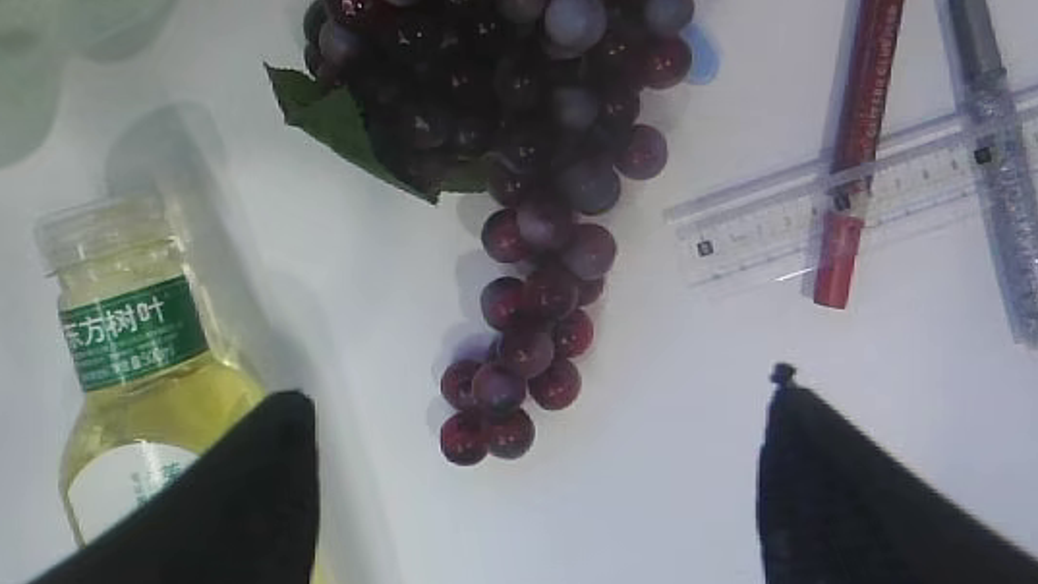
**How far should the jaws open to grab the green label?
1) 1.0 inches 2) 2.1 inches**
1)

**How far back from the lens is the green label?
1) 23.2 inches 2) 12.1 inches**
2)

**what is distance between the bottle at (165, 395) and the green label at (144, 331)
1) 5.4 inches 2) 0.9 inches 3) 1.6 inches 4) 2.9 inches**
2)

